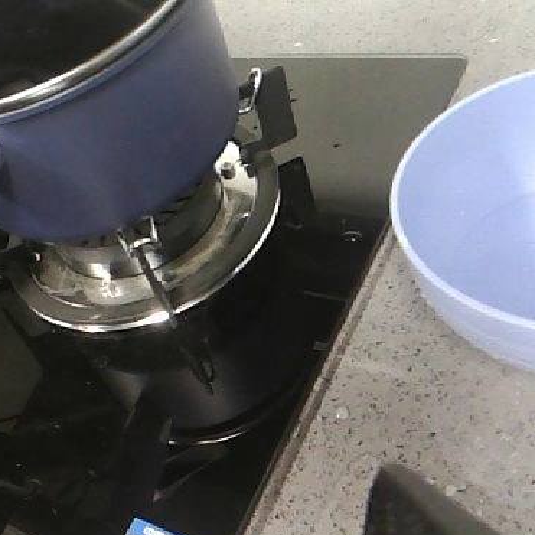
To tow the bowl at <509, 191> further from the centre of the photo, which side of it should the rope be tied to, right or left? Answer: right
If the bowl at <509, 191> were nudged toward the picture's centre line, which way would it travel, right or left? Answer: left
